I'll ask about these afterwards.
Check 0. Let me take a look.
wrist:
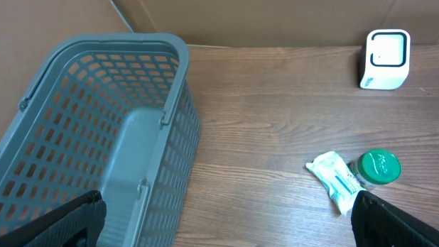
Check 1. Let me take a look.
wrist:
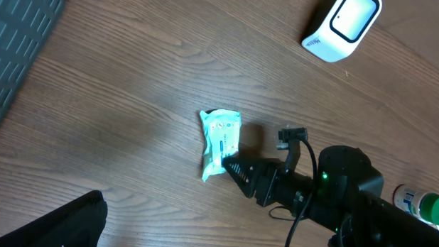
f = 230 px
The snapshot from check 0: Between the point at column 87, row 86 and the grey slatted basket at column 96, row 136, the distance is 128 mm.
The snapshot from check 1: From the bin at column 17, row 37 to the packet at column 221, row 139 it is 312 mm.
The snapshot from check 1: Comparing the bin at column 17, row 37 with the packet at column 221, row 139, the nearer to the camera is the bin.
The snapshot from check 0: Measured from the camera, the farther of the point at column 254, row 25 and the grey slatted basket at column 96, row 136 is the point at column 254, row 25.
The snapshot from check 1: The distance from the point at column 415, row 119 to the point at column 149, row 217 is 677 mm.
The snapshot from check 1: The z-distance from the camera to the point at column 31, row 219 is 367 mm.
